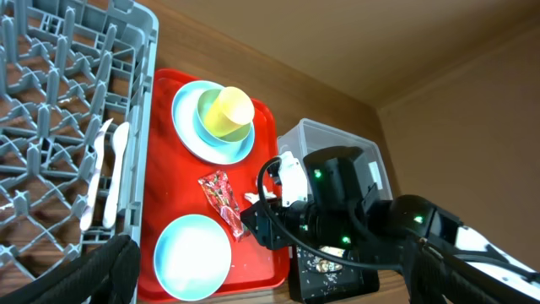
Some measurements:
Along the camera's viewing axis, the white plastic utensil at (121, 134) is 0.399 m out.
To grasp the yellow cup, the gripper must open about 0.062 m.
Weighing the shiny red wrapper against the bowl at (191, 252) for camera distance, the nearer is the bowl.
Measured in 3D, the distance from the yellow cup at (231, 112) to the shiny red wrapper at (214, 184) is 0.135 m.
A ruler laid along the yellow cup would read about 0.097 m.
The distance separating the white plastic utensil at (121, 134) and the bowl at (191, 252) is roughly 0.210 m.
